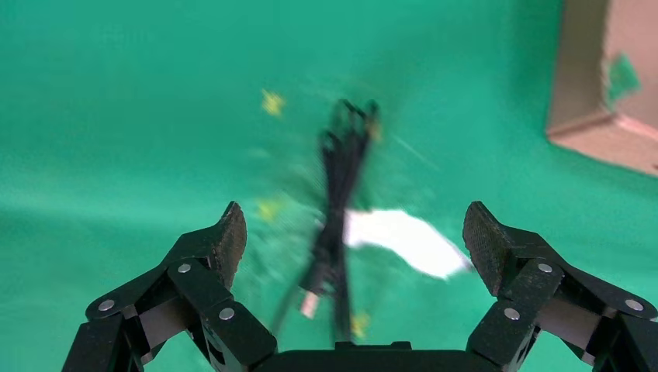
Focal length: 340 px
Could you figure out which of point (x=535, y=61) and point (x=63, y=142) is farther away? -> Point (x=535, y=61)
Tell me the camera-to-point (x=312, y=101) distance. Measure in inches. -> ~8.6 in
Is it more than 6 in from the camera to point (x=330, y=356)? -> No
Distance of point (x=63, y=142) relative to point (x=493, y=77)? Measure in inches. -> ~11.1 in
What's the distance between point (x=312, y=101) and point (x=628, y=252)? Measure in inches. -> ~10.4 in
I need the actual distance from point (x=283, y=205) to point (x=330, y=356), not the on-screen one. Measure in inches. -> ~5.6 in
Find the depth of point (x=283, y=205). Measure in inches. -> ~8.1 in
